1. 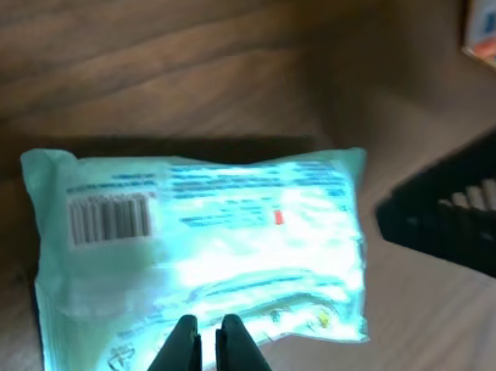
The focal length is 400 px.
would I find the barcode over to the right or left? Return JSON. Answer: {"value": "left"}
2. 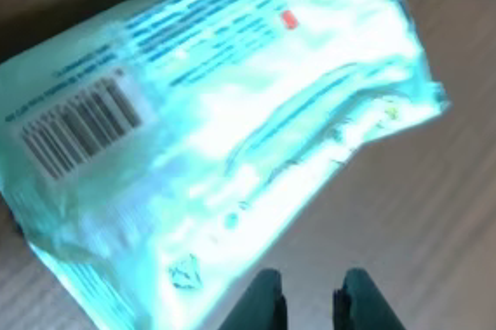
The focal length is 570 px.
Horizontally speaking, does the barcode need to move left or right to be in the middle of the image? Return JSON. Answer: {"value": "right"}
